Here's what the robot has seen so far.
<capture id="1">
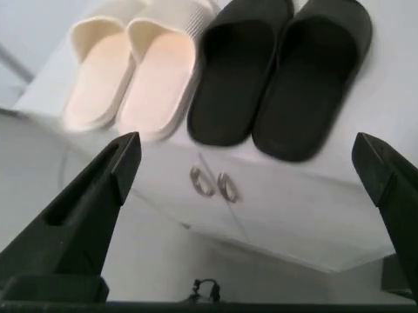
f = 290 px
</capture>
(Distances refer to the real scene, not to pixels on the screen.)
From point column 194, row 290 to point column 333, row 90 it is 0.764 m.
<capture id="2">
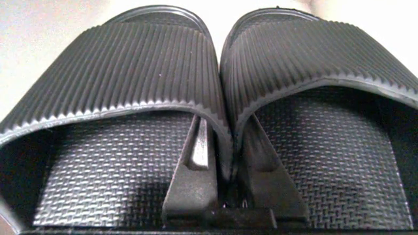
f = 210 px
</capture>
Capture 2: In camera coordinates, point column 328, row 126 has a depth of 0.135 m.
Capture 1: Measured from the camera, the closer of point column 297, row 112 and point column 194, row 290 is point column 297, row 112.
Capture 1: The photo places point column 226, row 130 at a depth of 0.368 m.
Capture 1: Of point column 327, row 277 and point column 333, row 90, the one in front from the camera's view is point column 333, row 90.
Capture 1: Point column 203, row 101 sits 0.396 m from the camera.
